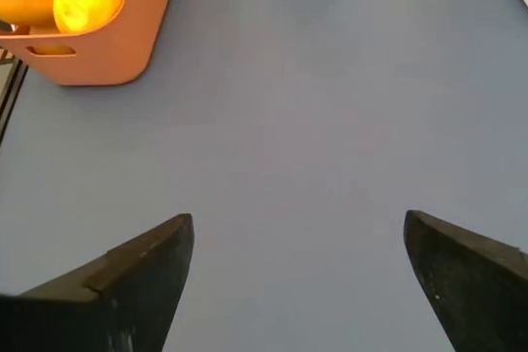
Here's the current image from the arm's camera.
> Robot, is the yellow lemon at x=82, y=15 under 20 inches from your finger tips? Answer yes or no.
yes
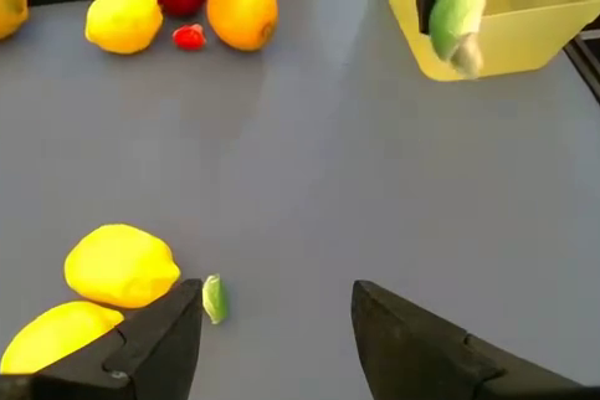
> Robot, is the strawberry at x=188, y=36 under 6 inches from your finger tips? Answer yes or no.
no
